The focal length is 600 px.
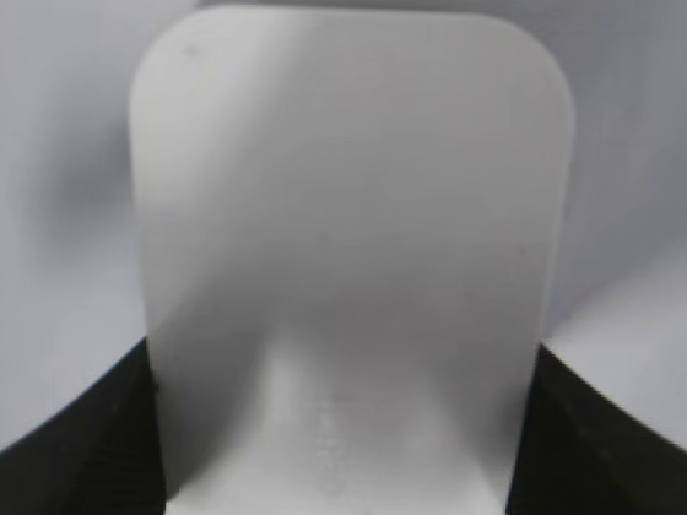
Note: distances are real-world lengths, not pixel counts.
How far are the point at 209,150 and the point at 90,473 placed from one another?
4.6 centimetres

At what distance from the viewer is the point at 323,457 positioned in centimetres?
10.8

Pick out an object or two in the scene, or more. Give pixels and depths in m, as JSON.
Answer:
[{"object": "eraser", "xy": [349, 298], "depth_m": 0.098}]

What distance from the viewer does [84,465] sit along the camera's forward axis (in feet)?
0.24

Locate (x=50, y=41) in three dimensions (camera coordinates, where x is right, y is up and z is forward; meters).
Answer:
(-0.052, 0.038, 0.106)

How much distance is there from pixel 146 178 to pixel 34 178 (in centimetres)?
4.1

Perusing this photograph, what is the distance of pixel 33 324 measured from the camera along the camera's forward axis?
0.442 feet

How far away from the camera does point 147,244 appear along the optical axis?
0.312 ft

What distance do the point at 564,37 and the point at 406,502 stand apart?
0.284 ft

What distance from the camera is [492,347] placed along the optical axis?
100mm

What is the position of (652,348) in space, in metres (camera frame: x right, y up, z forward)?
(0.067, -0.020, 0.133)

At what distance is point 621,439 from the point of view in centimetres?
8.1

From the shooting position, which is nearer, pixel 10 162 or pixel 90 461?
pixel 90 461

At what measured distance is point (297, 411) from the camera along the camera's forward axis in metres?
0.10

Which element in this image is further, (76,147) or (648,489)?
(76,147)

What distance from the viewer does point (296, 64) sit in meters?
0.09

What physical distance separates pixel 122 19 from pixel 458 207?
6.7 centimetres
